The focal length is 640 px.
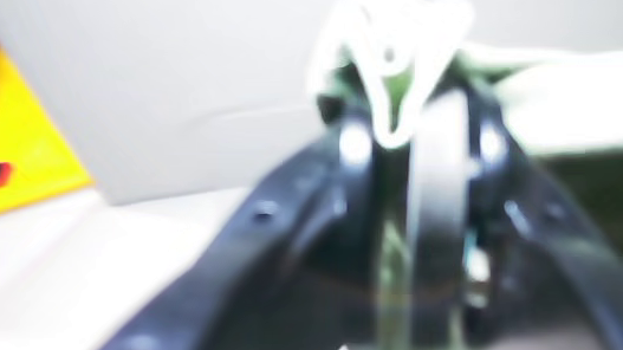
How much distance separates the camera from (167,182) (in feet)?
2.01

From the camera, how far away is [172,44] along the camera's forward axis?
492mm

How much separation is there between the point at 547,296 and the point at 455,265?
1.8 cm

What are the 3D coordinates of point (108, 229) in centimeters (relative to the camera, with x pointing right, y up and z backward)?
(-18.5, -5.1, -63.7)

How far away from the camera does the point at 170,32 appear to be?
0.48 metres

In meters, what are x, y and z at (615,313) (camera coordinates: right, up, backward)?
(0.024, -0.011, -0.047)

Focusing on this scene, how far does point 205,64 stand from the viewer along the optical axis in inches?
19.89

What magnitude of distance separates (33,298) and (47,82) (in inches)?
7.79

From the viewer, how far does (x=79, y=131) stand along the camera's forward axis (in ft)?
1.86

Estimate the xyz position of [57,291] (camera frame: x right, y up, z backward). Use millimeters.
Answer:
(-217, -101, -602)

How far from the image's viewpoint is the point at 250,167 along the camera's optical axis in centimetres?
59.0

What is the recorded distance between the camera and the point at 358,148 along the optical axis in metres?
0.07

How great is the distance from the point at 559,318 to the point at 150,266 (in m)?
0.57

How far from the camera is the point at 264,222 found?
0.06 m

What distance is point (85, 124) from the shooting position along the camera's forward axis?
56.1 centimetres
